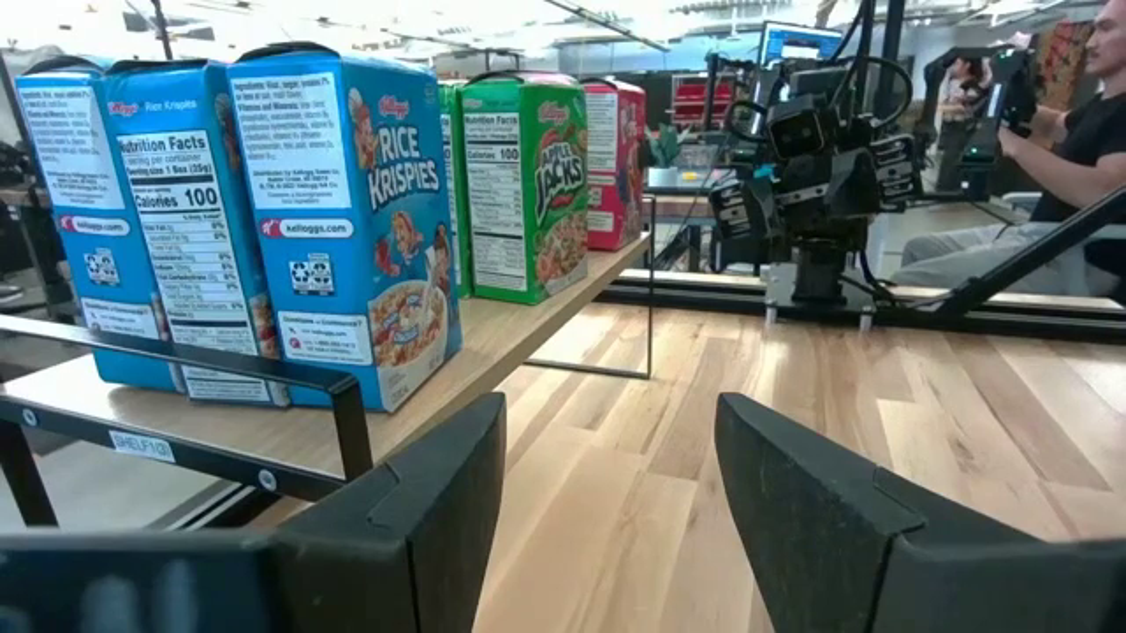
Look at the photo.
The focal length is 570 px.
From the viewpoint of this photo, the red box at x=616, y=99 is 16.1 in away.
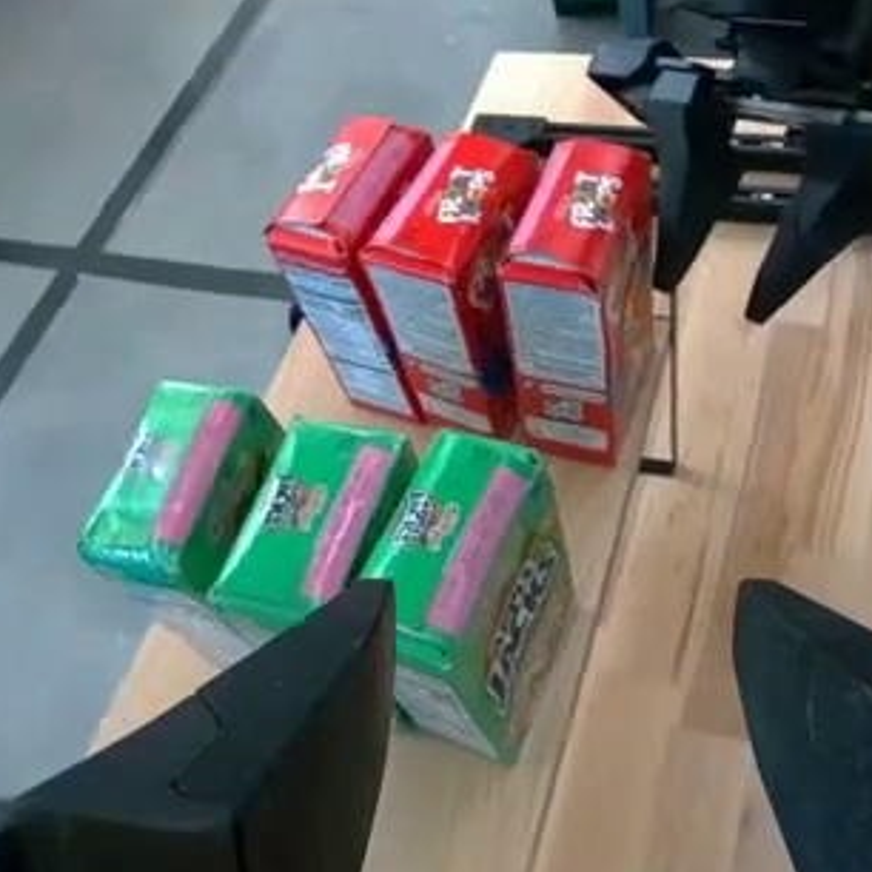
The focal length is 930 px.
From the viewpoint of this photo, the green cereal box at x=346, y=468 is 11.7 in away.
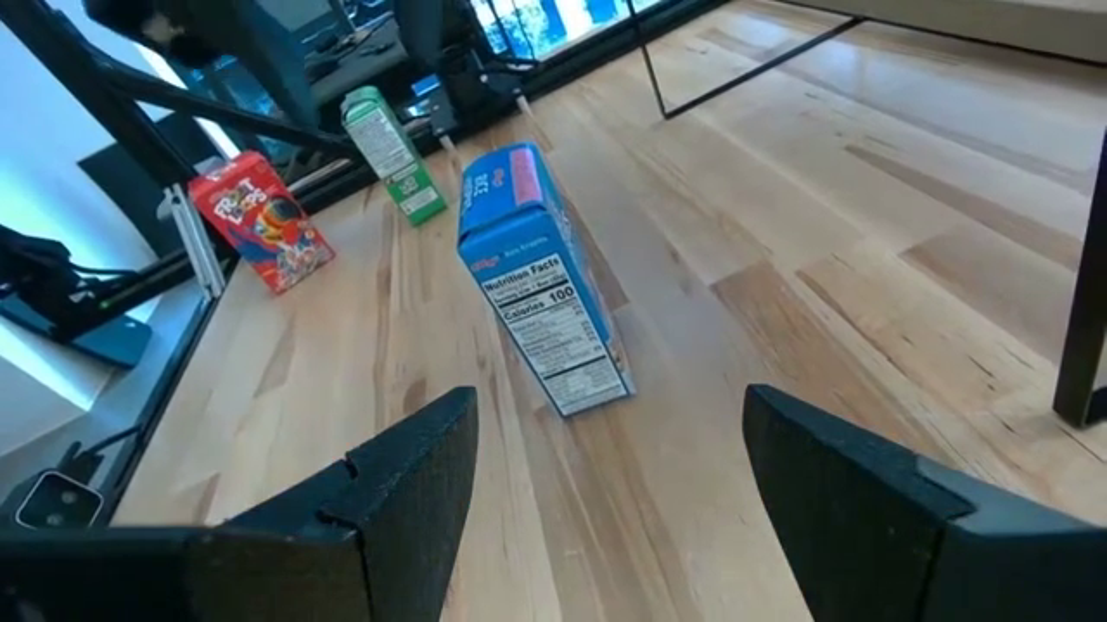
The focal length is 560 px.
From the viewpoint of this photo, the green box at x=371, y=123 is 19.9 in away.
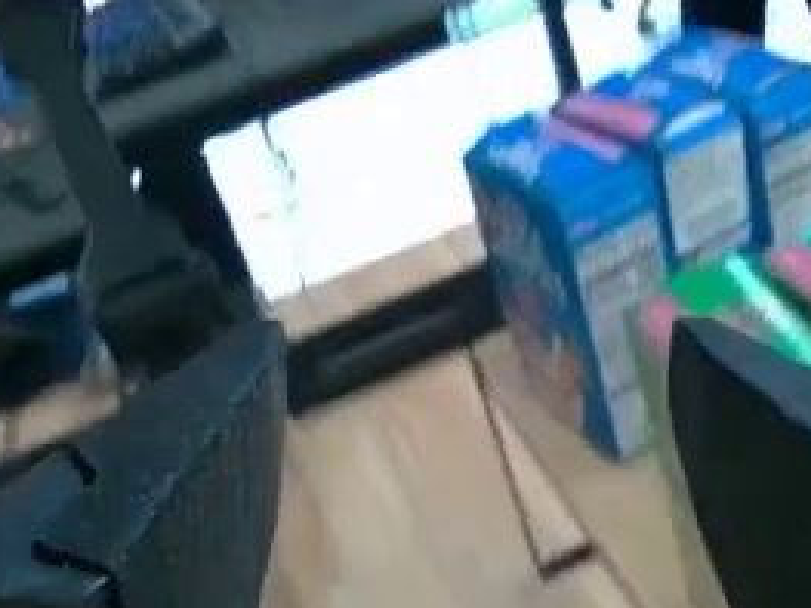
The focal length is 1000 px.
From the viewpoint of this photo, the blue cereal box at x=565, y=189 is 13.9 in away.
